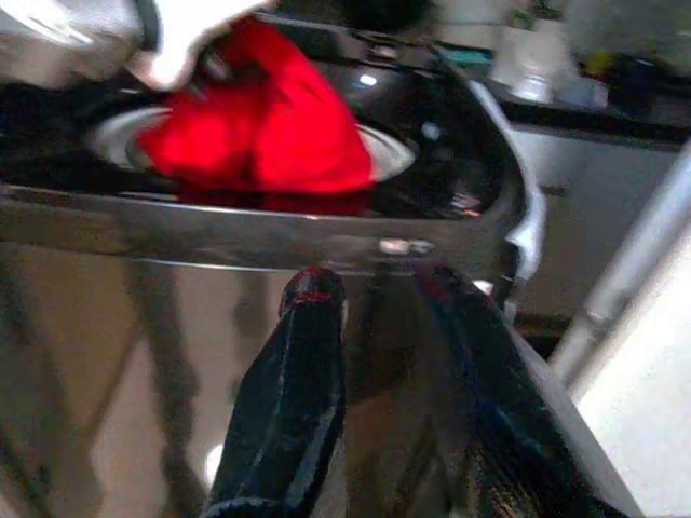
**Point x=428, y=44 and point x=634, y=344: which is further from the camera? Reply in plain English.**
Of point x=428, y=44 and point x=634, y=344, the more remote from the camera is point x=428, y=44.

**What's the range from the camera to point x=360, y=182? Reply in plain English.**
The camera sees point x=360, y=182 at a depth of 0.394m.

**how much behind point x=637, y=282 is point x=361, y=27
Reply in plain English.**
In this image, point x=361, y=27 is behind point x=637, y=282 by roughly 0.260m.

